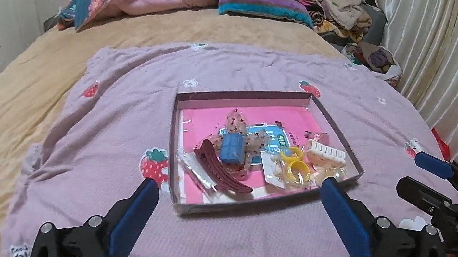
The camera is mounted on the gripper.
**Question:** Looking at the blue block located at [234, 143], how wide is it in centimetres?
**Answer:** roughly 3.5 cm

